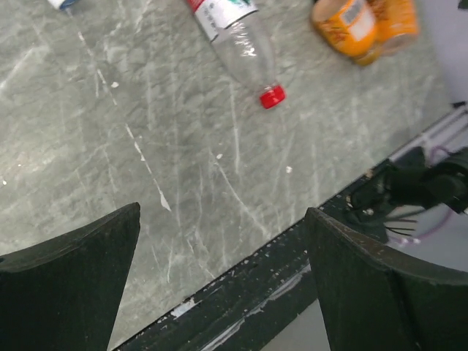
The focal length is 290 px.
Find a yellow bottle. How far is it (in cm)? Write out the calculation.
Pixel: (346, 23)
Endpoints: (319, 32), (376, 32)
Span in the image = 376 - 319 = 57 px
True span ~ 8.0 cm
Distance = focal length * true span / span in the image = 290 * 8.0 / 57 = 40.7 cm
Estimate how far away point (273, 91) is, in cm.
34.3
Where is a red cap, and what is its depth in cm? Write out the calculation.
Pixel: (273, 96)
Endpoints: (261, 104), (283, 90)
Span in the image = sqrt((283 - 261)**2 + (104 - 90)**2) = 26 px
True span ~ 3.0 cm
Distance = focal length * true span / span in the image = 290 * 3.0 / 26 = 33.5 cm
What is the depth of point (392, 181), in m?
0.459
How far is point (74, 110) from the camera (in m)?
0.291
